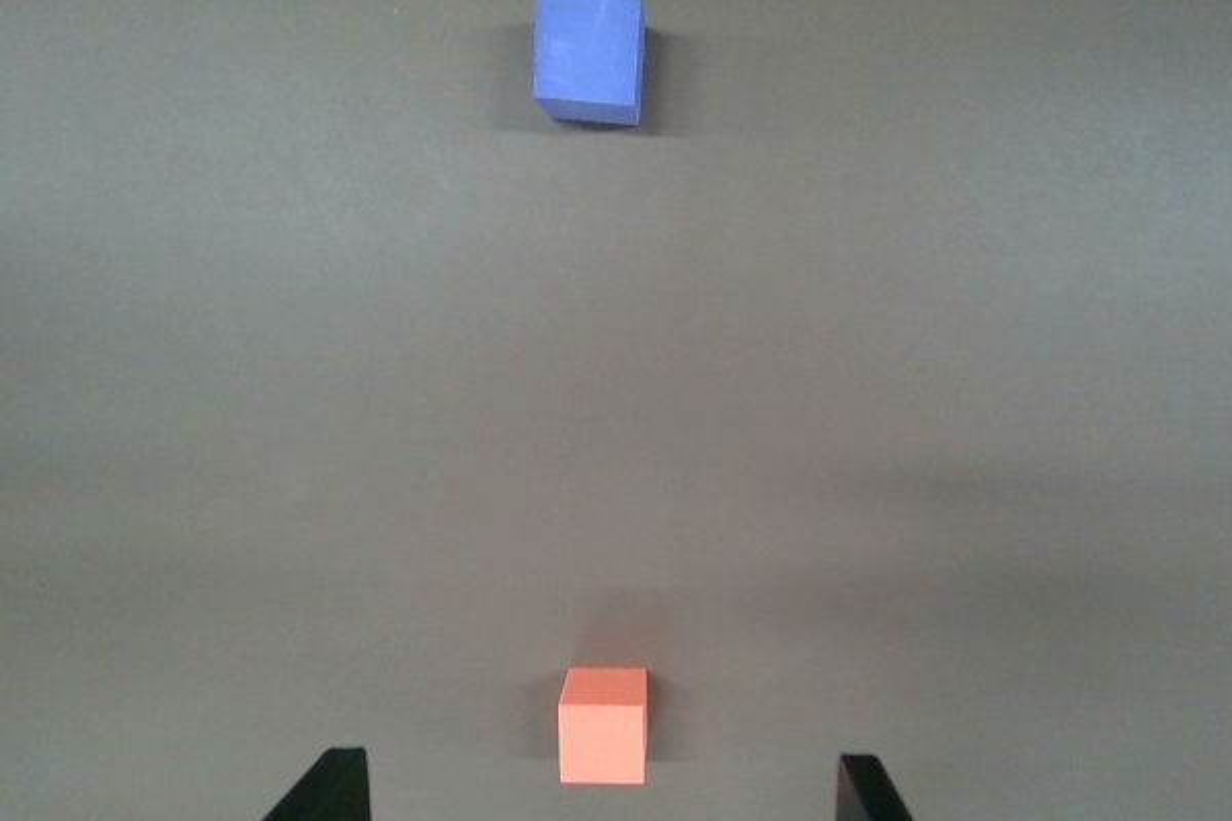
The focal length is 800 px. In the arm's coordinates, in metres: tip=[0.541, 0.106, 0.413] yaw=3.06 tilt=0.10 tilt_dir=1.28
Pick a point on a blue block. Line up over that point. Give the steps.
Blue block: pixel (586, 29)
Going straight down, the gripper lands at: (653, 438)
Gap right in the image ≈ -0.034 m
Gap up in the image ≈ 0.248 m
Image right, in the arm's axes = (cos(yaw), sin(yaw)) = (cos(3.06), sin(3.06)) = (-0.997, 0.082)
Image up, in the arm's axes = (-sin(yaw), cos(yaw)) = (-0.082, -0.997)
Move = gap right * image right + gap up * image up = -0.034 * (-0.997, 0.082) + 0.248 * (-0.082, -0.997) = (0.014, -0.250) m
New position = tip + move = (0.541, 0.106) + (0.014, -0.250) = (0.555, -0.144) m
Length of the move = sqrt(0.014^2 + (-0.250)^2) = 0.250 m
Lined up before the move (within 0.02 m)? 0.250 >= 0.02, so no
